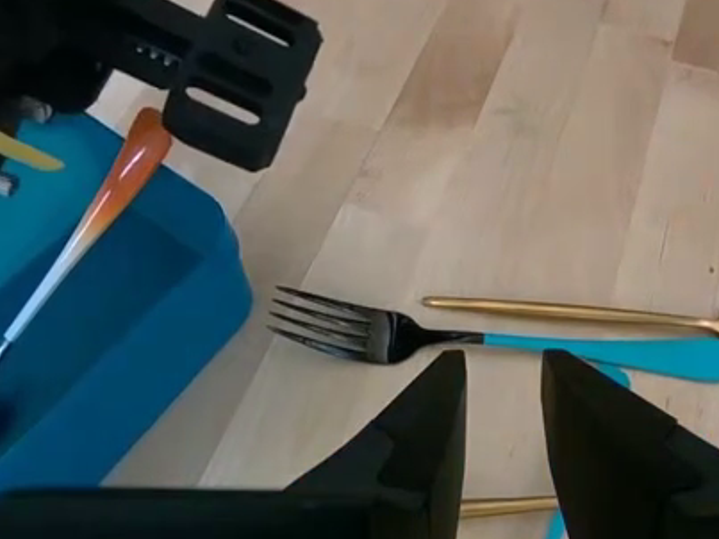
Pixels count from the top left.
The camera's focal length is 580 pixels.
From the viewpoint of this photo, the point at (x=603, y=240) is 0.270 m away.
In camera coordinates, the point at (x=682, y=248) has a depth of 0.262 m.
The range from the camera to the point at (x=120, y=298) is 0.291 m.
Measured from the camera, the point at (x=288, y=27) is 0.179 m away.
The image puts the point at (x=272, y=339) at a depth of 0.272 m.
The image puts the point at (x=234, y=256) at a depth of 0.241 m.
